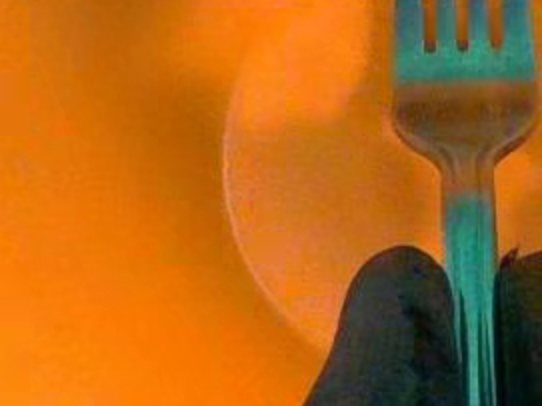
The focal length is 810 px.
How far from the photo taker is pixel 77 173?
0.472 ft

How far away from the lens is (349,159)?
15.1 cm

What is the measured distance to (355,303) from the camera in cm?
8.8

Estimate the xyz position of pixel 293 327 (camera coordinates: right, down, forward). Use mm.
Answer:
(4, 23, 148)

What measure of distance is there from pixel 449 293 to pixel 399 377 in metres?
0.021

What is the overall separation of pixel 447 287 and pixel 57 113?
0.082m

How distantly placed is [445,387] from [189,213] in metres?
0.089

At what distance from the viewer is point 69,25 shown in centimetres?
14.6

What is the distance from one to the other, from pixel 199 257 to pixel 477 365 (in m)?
0.077

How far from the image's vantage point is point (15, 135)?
0.140 metres

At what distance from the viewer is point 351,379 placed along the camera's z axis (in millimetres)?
71

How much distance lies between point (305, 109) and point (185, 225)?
3.1cm

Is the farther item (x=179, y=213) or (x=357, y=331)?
(x=179, y=213)

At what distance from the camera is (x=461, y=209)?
0.118 m

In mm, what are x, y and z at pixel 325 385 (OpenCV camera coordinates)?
(5, 17, 75)

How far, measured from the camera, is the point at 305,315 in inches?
5.84

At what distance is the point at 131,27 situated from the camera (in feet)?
0.496

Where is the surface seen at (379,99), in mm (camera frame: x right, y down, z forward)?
(20, -19, 150)
